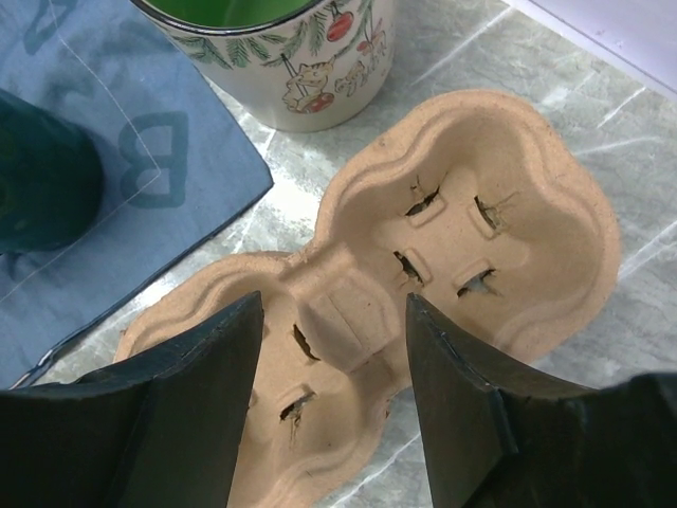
Distance from the spot at pixel [494, 129] to the spot at pixel [516, 247], in mm? Answer in JSON. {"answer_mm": 64}
Which has the lower depth value, the spot at pixel [57, 44] or the spot at pixel [516, 247]? Answer in JSON. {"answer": "spot at pixel [516, 247]"}
How much more distant from the viewpoint is the spot at pixel [645, 66] than the spot at pixel [494, 129], in mm? Answer in JSON. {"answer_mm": 52}
